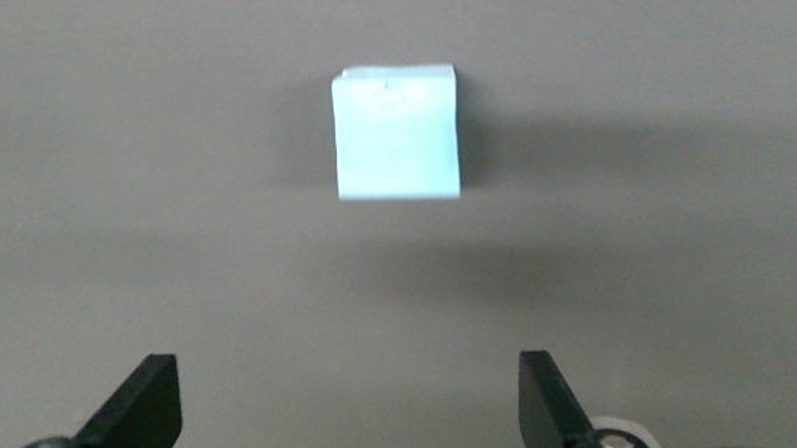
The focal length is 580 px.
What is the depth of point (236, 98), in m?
0.341
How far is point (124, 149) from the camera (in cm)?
35.6
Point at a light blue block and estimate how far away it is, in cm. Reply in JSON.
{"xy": [394, 112], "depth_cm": 28.7}
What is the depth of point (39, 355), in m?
0.403
